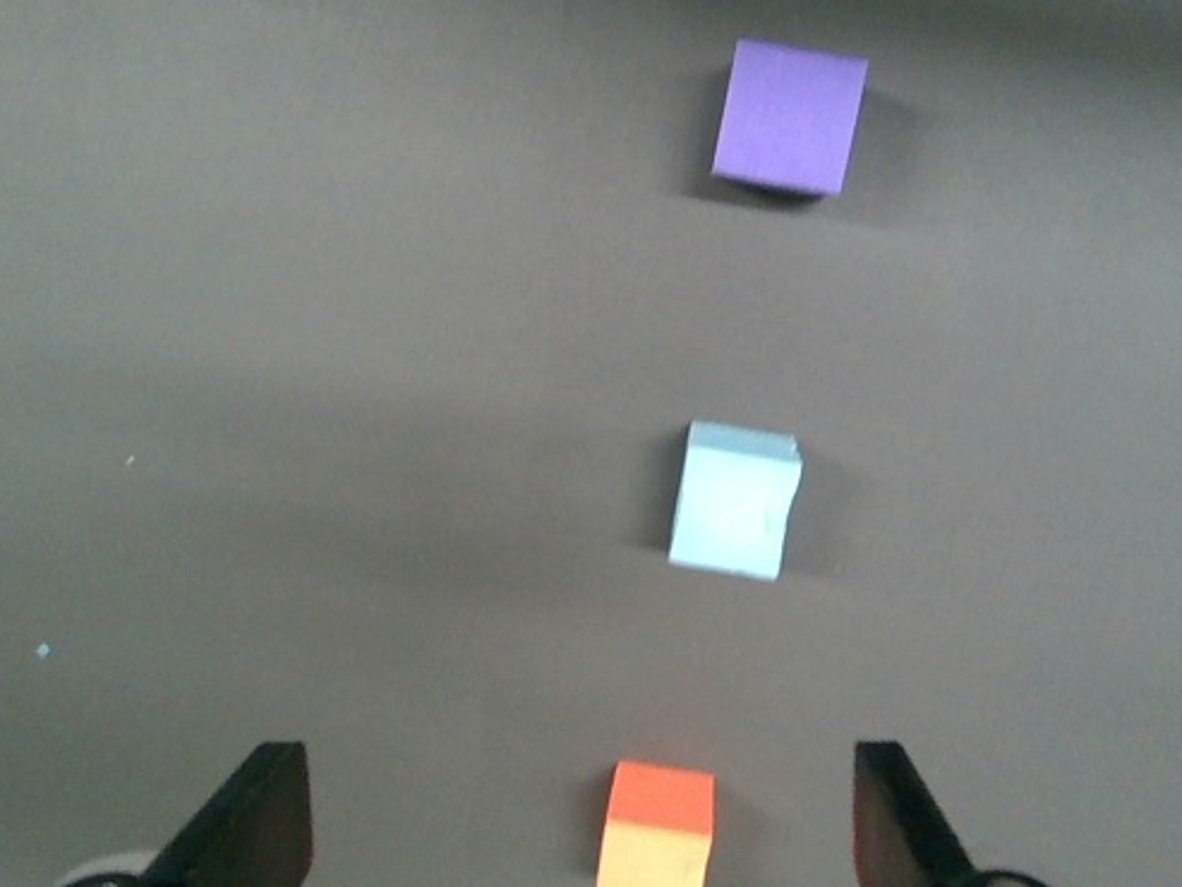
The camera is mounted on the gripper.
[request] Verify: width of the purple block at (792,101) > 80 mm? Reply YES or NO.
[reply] NO
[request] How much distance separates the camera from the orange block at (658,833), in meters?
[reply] About 0.517 m from the camera.
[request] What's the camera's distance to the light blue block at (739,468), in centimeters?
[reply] About 46.5 cm from the camera.
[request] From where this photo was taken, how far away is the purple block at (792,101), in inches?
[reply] Close to 16.8 in.
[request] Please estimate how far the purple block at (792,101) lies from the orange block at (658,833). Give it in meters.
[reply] Just about 0.390 m.
